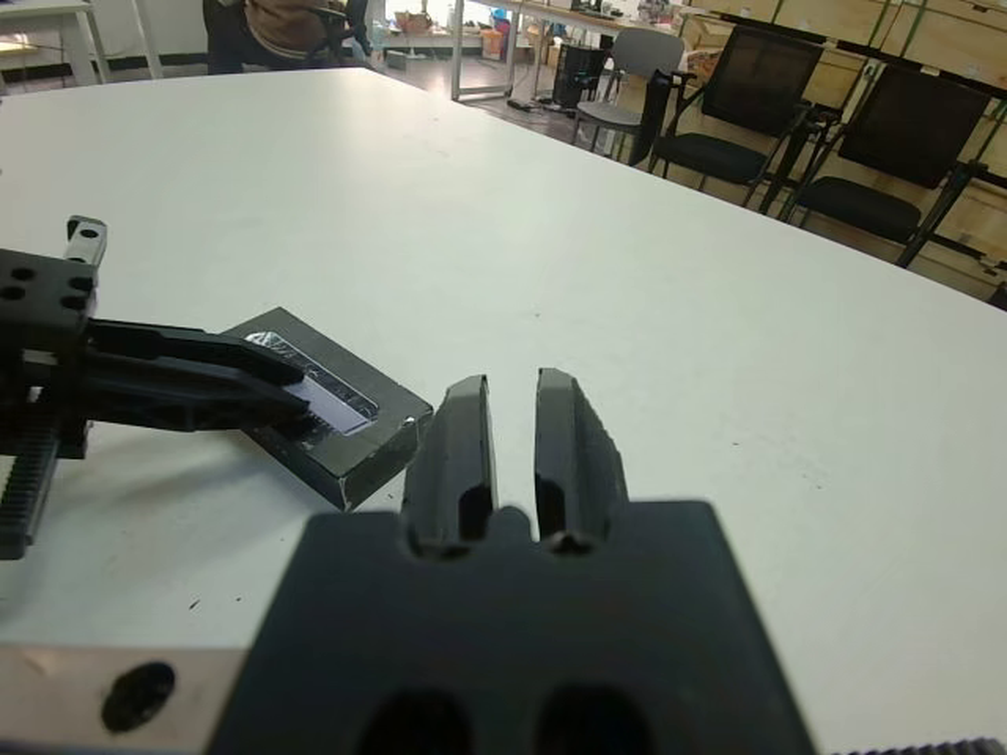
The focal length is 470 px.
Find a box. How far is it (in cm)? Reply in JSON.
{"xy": [357, 439], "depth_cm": 19.8}
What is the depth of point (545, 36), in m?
3.638
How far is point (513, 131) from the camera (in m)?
0.665
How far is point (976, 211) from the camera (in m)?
1.931
